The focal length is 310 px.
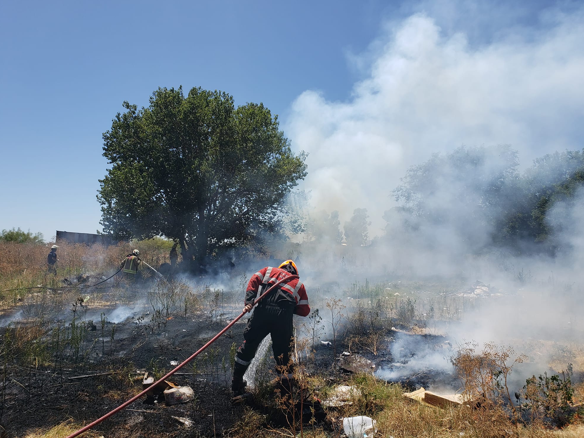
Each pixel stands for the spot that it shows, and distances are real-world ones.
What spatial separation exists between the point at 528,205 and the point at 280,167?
12.6m

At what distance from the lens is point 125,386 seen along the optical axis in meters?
3.85

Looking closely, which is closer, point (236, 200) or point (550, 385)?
point (550, 385)

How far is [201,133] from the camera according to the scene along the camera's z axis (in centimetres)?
1338

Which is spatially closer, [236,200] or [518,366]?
[518,366]

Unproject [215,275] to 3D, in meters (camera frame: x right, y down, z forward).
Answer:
(-3.54, 2.56, 14.09)

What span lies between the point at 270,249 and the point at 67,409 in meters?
13.8

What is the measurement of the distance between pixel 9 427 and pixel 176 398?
1.48m

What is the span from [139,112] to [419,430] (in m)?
15.7

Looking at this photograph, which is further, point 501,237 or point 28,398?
point 501,237

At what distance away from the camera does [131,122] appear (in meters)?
13.7

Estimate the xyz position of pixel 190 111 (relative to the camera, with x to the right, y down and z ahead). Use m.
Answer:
(-4.26, -4.55, 12.83)

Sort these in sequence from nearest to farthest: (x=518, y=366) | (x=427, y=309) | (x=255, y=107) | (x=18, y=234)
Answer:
(x=518, y=366) → (x=427, y=309) → (x=255, y=107) → (x=18, y=234)

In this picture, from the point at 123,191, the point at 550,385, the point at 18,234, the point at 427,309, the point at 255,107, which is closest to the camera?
the point at 550,385

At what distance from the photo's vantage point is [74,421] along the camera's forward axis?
3.07 meters

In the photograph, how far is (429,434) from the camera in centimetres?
285

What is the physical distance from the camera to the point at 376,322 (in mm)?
7111

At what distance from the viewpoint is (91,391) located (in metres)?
3.68

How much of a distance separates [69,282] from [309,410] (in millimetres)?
9939

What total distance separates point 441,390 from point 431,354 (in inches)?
55.0

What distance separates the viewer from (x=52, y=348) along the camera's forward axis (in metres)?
4.72

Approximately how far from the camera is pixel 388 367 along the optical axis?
5.10 metres

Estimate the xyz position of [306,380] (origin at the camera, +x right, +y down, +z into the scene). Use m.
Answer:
(0.16, 1.80, 3.46)
